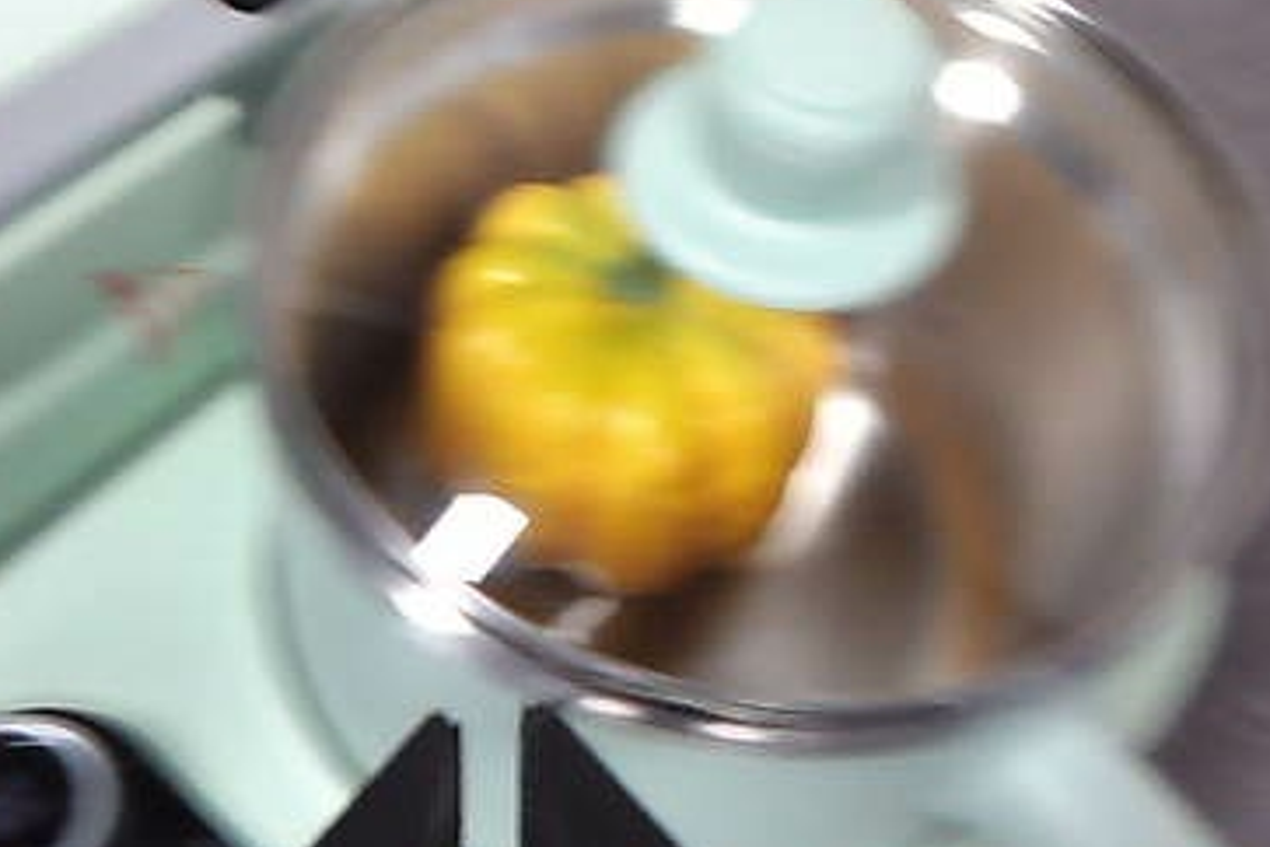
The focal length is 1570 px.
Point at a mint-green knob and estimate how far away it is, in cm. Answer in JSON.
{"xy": [781, 162], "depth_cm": 20.7}
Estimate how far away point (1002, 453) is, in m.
0.285
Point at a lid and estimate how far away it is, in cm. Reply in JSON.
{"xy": [858, 225], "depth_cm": 21.6}
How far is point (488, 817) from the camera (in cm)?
25.4
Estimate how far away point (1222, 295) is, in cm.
23.9
